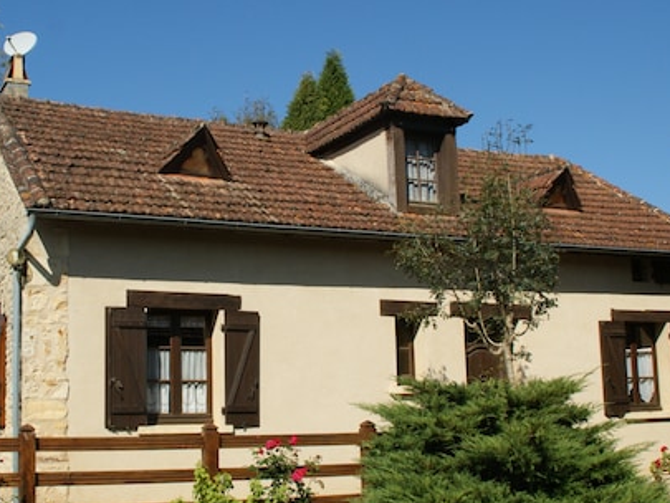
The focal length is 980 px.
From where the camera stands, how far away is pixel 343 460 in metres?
12.9

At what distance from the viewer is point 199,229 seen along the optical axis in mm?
12360

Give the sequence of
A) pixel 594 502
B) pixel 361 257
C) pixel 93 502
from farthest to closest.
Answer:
pixel 361 257 → pixel 93 502 → pixel 594 502

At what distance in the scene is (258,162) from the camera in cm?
1485

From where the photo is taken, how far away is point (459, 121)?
49.8 feet

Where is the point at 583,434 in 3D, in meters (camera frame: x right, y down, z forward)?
(2.20, 1.63, 8.94)

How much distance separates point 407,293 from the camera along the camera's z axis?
13.9 meters

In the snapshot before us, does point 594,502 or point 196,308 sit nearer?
point 594,502

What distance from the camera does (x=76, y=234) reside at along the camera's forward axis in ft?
37.8

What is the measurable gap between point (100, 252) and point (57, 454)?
2437 millimetres

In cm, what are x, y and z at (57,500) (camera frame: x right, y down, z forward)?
(-314, 282, 1089)

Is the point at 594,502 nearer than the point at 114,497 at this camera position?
Yes

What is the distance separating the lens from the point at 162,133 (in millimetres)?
14531

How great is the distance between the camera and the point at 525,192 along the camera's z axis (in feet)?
36.5

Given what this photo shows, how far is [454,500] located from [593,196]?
1037 centimetres

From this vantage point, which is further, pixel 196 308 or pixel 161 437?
pixel 196 308

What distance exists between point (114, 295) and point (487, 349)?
5.66 m

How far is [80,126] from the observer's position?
1378 cm

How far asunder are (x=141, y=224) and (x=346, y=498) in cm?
433

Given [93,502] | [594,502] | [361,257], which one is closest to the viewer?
[594,502]

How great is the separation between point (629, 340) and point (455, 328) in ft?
11.6

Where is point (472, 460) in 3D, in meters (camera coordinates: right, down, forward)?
(1.18, 1.81, 8.60)

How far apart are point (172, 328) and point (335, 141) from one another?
4.68 metres
